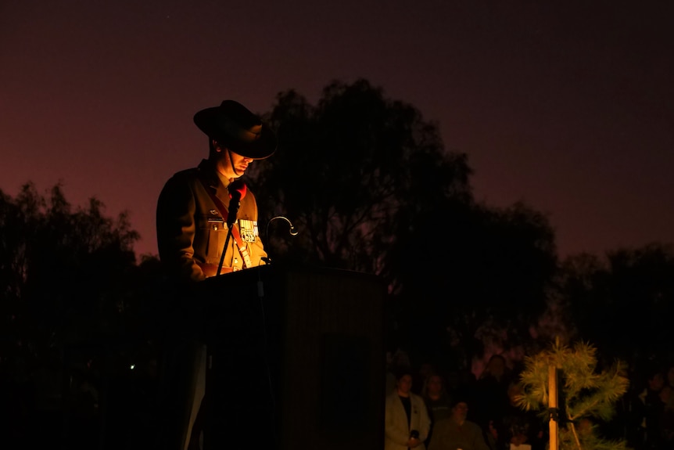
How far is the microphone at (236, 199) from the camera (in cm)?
460.2
